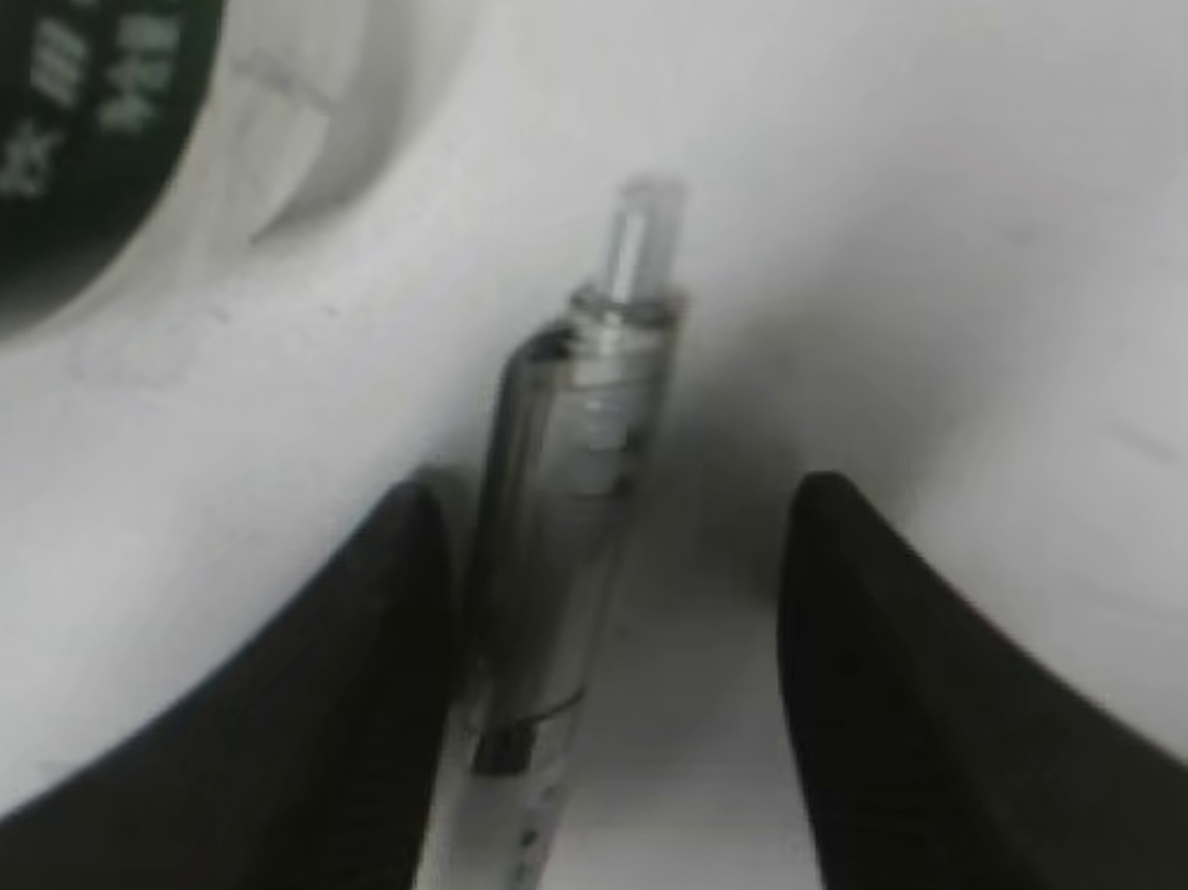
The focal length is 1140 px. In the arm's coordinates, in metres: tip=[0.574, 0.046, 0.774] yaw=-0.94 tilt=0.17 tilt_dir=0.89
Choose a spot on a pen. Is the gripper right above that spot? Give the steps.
Pen: at (569, 518)
Going straight down, the gripper lands at: (620, 574)
Gap right in the image ≈ -0.004 m
Gap up in the image ≈ 0.013 m
Image right, in the arm's axes = (cos(yaw), sin(yaw)) = (cos(-0.94), sin(-0.94)) = (0.590, -0.808)
Image up, in the arm's axes = (-sin(yaw), cos(yaw)) = (0.808, 0.590)
Move = gap right × image right + gap up × image up = -0.004 × (0.590, -0.808) + 0.013 × (0.808, 0.590) = (0.008, 0.011) m
Goal = tip + move = (0.574, 0.046) + (0.008, 0.011) = (0.582, 0.057) m
Length of the move = √(0.008² + 0.011²) = 0.014 m
Lined up (within 0.02 m)? 0.014 < 0.02, so yes
